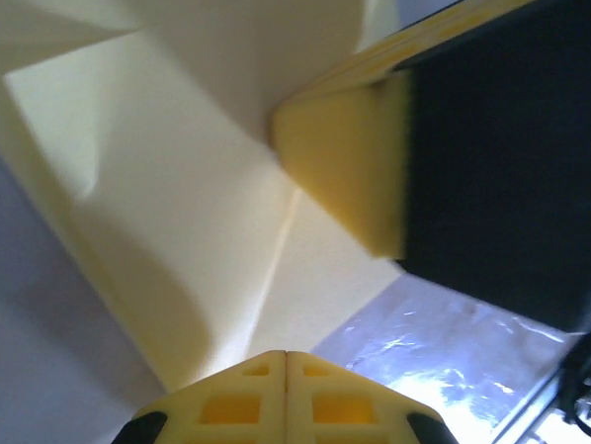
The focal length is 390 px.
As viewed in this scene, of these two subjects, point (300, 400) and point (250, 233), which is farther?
point (250, 233)

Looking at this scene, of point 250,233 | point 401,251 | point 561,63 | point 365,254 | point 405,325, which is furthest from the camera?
point 405,325

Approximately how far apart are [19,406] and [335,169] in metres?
0.077

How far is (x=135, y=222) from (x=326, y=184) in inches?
1.55

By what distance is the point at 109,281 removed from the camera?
0.077 m

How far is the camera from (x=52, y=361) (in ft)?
0.245

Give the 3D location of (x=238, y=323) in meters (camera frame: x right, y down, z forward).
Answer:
(-0.015, 0.026, 0.099)

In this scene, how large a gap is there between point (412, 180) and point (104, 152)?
2.17 inches

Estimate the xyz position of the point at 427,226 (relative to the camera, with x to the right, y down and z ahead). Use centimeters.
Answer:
(2.2, 0.1, 6.5)

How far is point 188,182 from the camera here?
3.23 inches

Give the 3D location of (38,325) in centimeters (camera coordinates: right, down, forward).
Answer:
(-4.9, 2.0, 7.1)

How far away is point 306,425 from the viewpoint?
60mm

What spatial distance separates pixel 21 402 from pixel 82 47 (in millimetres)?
68

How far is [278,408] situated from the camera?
0.213 ft

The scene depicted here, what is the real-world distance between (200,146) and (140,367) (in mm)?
51

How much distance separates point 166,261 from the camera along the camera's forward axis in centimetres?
8.4

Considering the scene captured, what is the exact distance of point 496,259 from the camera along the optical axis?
0.065m

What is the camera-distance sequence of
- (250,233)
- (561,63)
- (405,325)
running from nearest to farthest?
1. (561,63)
2. (250,233)
3. (405,325)

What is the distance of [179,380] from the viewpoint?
0.093m

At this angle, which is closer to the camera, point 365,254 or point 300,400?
point 300,400

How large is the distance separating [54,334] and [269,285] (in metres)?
0.050

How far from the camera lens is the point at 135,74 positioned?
0.071 m
